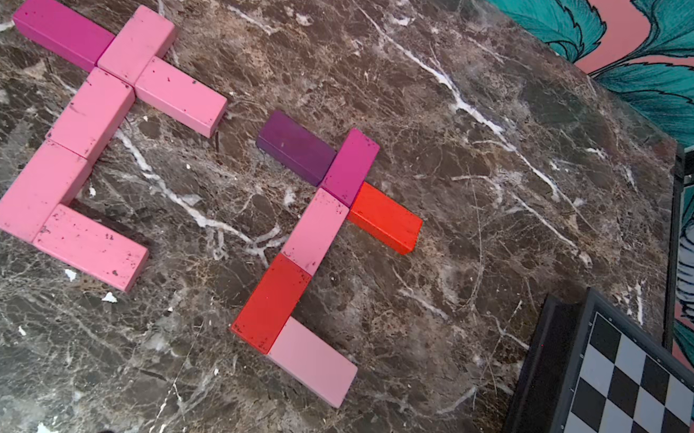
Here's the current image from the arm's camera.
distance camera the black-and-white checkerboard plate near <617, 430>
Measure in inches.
11.9 inches

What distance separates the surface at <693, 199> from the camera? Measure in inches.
22.4 inches

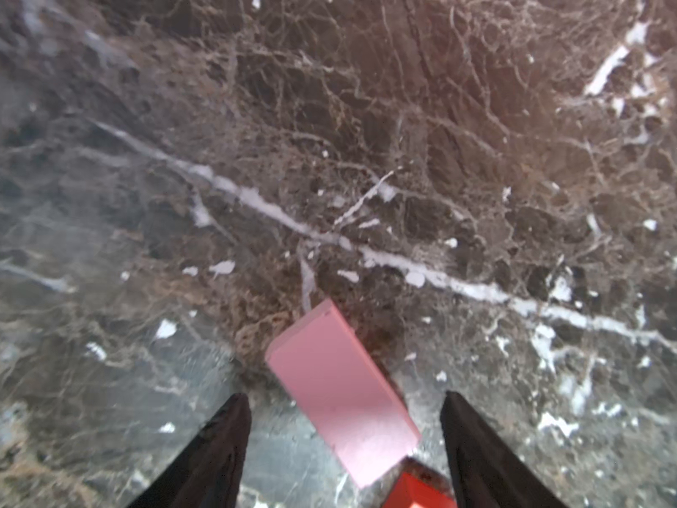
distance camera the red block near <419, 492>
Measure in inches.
4.6 inches

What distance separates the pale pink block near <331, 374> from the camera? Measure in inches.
4.0 inches

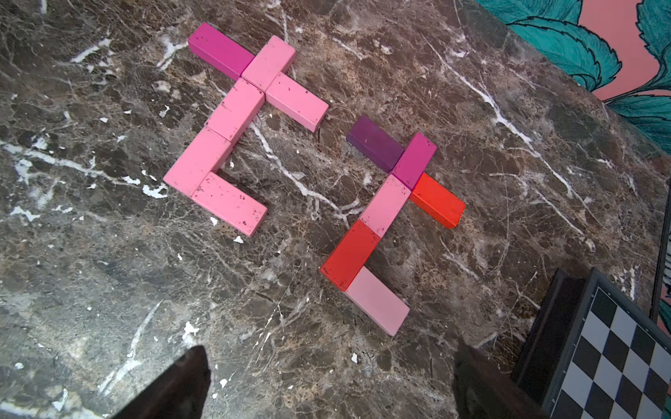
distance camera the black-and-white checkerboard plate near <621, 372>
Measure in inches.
10.7 inches

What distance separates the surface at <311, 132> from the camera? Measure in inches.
11.2 inches

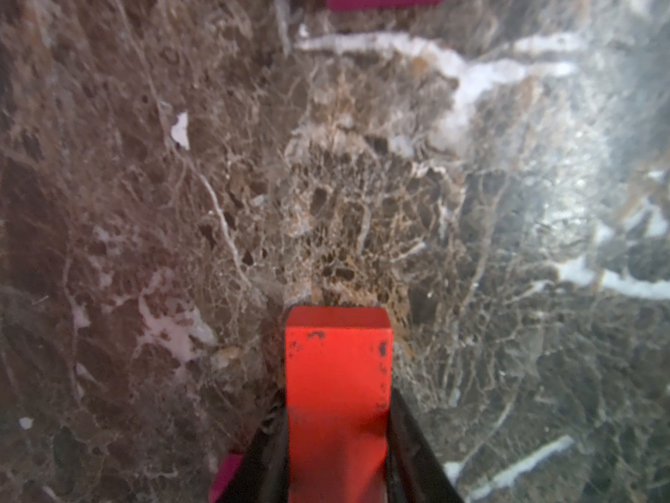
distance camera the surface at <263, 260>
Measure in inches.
3.6 inches

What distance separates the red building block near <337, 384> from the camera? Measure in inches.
3.1 inches

